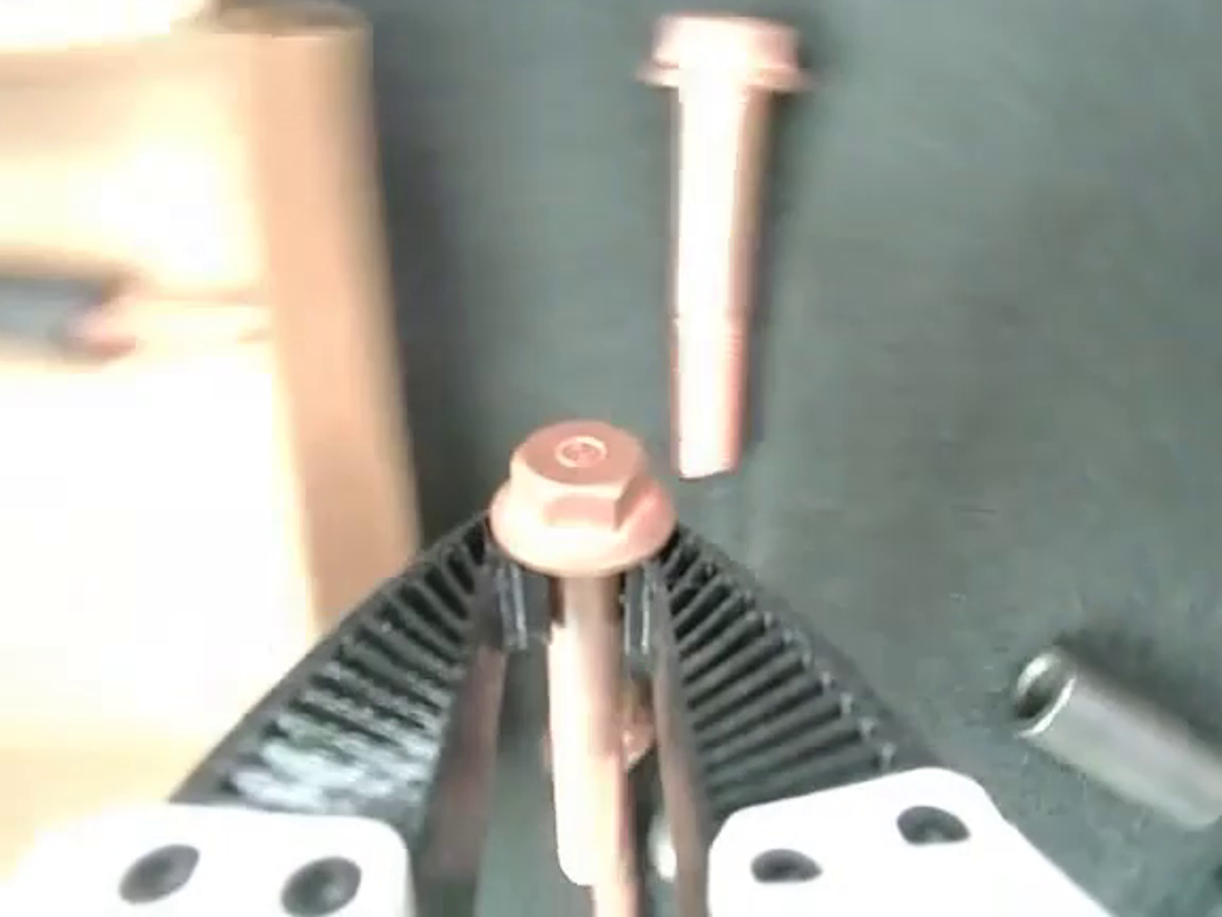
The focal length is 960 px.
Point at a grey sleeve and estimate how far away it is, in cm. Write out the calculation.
Pixel: (1123, 741)
Edge pixels: (1099, 782), (1147, 702)
Size in pixels = sqrt((1147 - 1099)^2 + (782 - 702)^2) = 93 px
True size ≈ 1.7 cm
Depth = focal length * true size / size in pixels = 960 * 1.7 / 93 = 17.5 cm
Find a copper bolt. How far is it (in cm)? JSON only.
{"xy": [575, 491], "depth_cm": 11.2}
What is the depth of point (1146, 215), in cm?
14.6
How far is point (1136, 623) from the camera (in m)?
0.165
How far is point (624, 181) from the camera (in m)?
0.158
